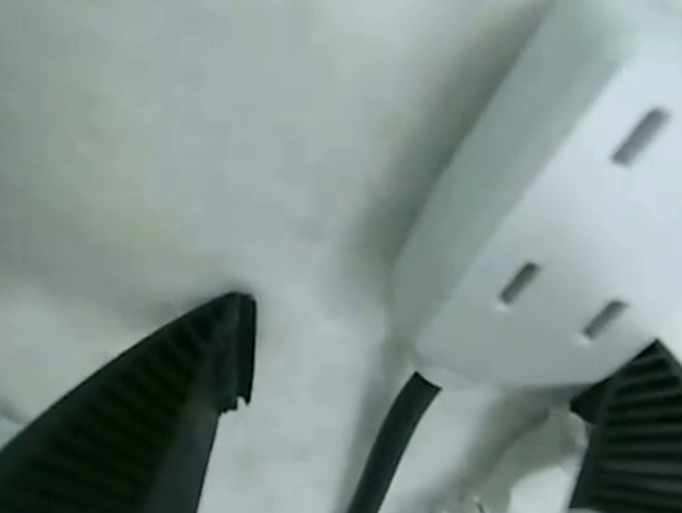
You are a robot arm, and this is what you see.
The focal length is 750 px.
<question>In this picture, how far from the camera is the spot at pixel (488, 447)?</question>
<answer>15.4 cm</answer>
<question>closest to cam between the spot at pixel (552, 475) and the spot at pixel (211, 65)?</question>
<answer>the spot at pixel (211, 65)</answer>
<question>depth from camera for the spot at pixel (439, 428)</question>
<answer>15.2 cm</answer>
<question>Check whether the distance from the camera to the spot at pixel (277, 126) is below 5 cm. Answer yes or no.</question>
<answer>no</answer>
<question>how far away is the spot at pixel (511, 475) from the camera in this shot</question>
<answer>15.1 cm</answer>
<question>what is distance of the spot at pixel (462, 302) to the camera</question>
<answer>10.9 cm</answer>
